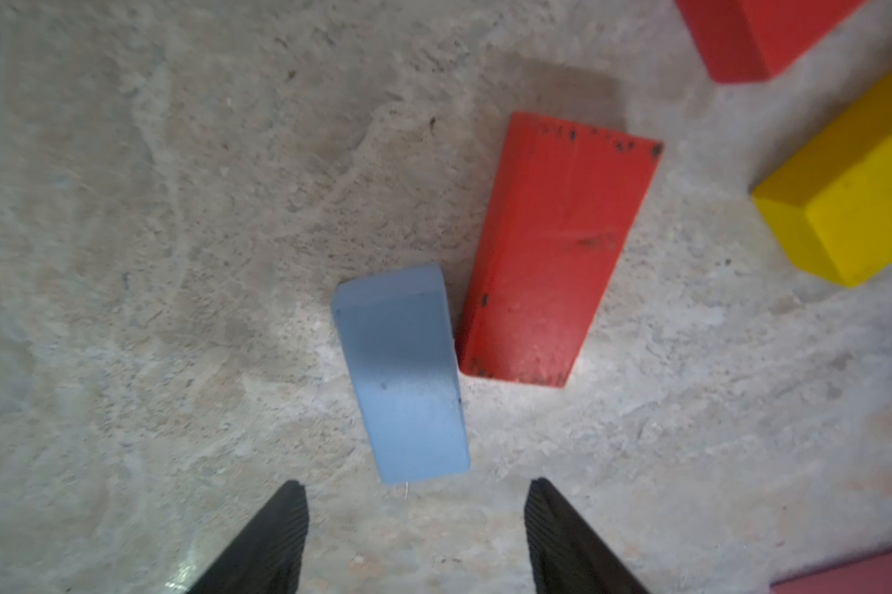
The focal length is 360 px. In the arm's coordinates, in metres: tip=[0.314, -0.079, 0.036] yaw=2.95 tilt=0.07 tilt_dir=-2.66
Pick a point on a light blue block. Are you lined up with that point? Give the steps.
Light blue block: pixel (402, 378)
Going straight down, the gripper lands at: (416, 455)
Gap right in the picture ≈ -0.003 m
Gap up in the picture ≈ 0.026 m
Picture right, in the arm's axes = (cos(yaw), sin(yaw)) = (cos(2.95), sin(2.95)) = (-0.982, 0.190)
Picture up, in the arm's axes = (-sin(yaw), cos(yaw)) = (-0.190, -0.982)
Move = gap right × picture right + gap up × picture up = -0.003 × (-0.982, 0.190) + 0.026 × (-0.190, -0.982) = (-0.002, -0.026) m
New position = tip + move = (0.314, -0.079) + (-0.002, -0.026) = (0.312, -0.105) m
Distance to move = √((-0.002)² + (-0.026)²) = 0.026 m
Lined up (within 0.02 m)? 0.026 ≥ 0.02, so no
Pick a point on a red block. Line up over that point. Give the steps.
Red block: pixel (549, 250)
Going straight down, the gripper lands at: (416, 455)
Gap right in the picture ≈ 0.031 m
Gap up in the picture ≈ 0.058 m
Picture right, in the arm's axes = (cos(yaw), sin(yaw)) = (cos(2.95), sin(2.95)) = (-0.982, 0.190)
Picture up, in the arm's axes = (-sin(yaw), cos(yaw)) = (-0.190, -0.982)
Move = gap right × picture right + gap up × picture up = 0.031 × (-0.982, 0.190) + 0.058 × (-0.190, -0.982) = (-0.041, -0.051) m
New position = tip + move = (0.314, -0.079) + (-0.041, -0.051) = (0.273, -0.130) m
Distance to move = √((-0.041)² + (-0.051)²) = 0.065 m
Lined up before the move (within 0.02 m)? 0.065 ≥ 0.02, so no
